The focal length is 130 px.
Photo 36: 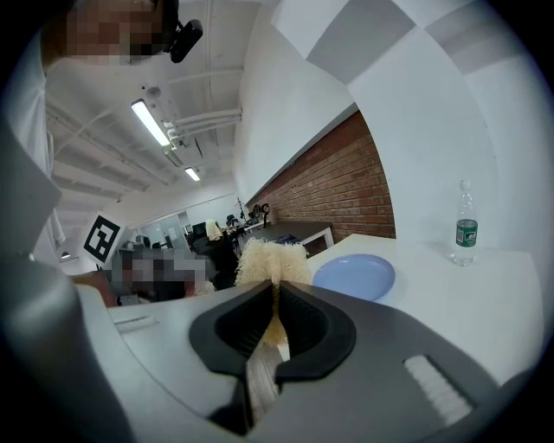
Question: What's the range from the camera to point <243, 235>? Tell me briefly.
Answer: 200.9 cm.

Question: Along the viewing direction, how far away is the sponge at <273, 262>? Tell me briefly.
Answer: 11.4 cm from the camera.

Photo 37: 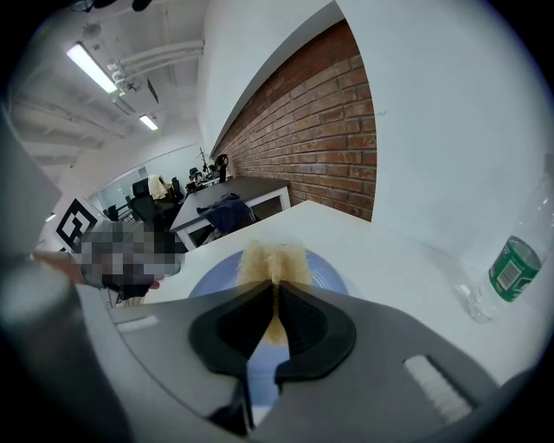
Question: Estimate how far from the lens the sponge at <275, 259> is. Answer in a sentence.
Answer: The sponge at <275, 259> sits about 11.6 cm away.

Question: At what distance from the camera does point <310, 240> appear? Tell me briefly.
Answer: 30.8 cm from the camera.

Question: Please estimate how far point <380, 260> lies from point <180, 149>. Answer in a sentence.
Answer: I get 565.8 cm.

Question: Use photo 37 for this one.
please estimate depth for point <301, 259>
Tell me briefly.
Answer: Roughly 12.1 cm from the viewpoint.

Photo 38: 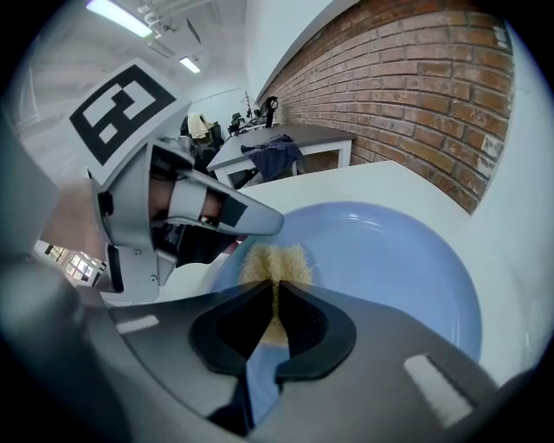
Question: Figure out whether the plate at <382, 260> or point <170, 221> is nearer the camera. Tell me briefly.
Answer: Point <170, 221>.

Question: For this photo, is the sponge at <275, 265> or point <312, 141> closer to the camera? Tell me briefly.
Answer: The sponge at <275, 265>.

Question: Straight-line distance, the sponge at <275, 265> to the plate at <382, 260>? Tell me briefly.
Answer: 11.9 cm

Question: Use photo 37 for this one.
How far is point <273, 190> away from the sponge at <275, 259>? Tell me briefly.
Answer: 77.5 cm

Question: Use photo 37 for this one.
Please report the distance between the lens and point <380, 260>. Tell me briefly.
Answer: Close to 20.6 cm.

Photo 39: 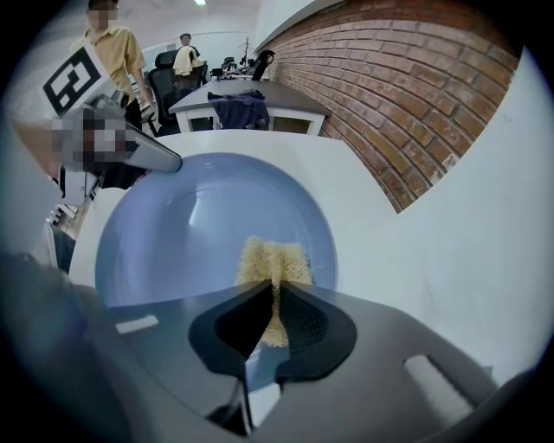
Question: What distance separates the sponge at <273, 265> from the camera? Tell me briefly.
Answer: 11.8 cm, roughly.

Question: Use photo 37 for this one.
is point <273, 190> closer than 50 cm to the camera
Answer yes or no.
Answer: No

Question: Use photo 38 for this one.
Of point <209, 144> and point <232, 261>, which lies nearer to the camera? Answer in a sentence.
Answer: Point <232, 261> is the nearer one.

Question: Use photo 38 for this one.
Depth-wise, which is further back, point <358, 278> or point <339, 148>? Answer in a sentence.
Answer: I think point <339, 148>.

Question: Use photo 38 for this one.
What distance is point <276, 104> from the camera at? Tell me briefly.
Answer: 147.1 cm, roughly.

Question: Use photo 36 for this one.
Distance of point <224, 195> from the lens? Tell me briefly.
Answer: Roughly 491.2 cm.

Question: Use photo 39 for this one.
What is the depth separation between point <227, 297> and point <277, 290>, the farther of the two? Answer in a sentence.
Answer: I'd say 3.4 cm.

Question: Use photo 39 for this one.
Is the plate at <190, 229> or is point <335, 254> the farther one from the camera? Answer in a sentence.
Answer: The plate at <190, 229> is the farther one.

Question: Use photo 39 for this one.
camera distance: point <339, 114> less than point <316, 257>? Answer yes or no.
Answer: No

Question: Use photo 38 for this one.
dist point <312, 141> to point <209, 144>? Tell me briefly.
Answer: Roughly 121.3 cm in a straight line.

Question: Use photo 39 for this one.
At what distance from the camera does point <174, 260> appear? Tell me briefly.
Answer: Somewhere near 11.5 cm.

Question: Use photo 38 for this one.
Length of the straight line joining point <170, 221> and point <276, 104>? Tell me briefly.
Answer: Around 208.9 cm.

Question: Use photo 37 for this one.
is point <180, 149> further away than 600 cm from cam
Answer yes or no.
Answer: No

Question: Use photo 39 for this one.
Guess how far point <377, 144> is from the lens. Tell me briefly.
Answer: 38.2 cm from the camera.

